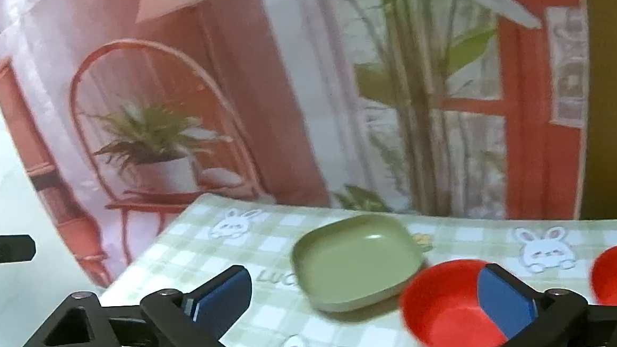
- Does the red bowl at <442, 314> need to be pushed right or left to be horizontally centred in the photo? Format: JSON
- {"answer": "left"}
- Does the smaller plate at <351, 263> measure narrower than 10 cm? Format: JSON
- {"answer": false}
